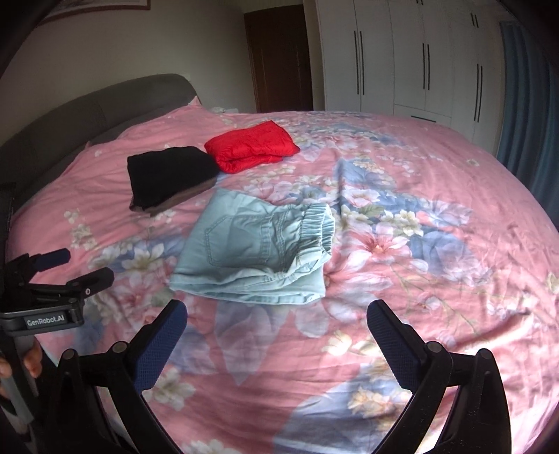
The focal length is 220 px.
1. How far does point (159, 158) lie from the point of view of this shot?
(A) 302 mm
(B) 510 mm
B
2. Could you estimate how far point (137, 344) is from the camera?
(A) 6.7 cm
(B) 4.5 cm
A
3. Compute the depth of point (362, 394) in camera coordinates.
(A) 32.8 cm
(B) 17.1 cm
B
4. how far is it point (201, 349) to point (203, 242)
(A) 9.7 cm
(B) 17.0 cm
B
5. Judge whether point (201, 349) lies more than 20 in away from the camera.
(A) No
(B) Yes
A
